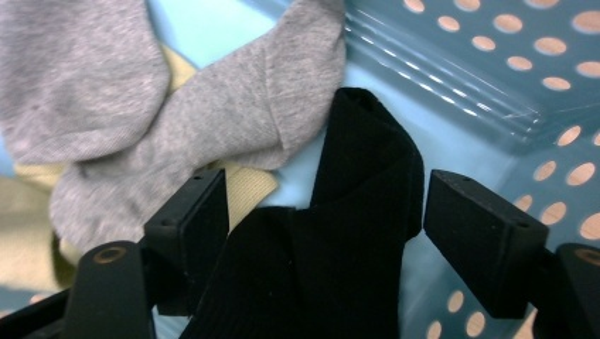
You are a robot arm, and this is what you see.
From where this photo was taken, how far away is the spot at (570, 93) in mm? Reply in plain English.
Somewhere near 111 mm.
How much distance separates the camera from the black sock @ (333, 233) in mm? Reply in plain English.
Approximately 125 mm.
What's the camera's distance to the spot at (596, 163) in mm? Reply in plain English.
96 mm or so.
